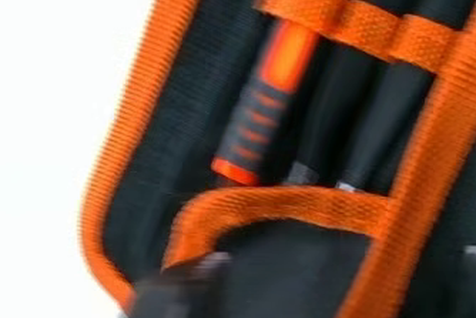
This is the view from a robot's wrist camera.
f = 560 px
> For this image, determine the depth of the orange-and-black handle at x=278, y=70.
0.122 metres from the camera.
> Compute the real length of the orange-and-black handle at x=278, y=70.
Roughly 0.038 metres at its longest.
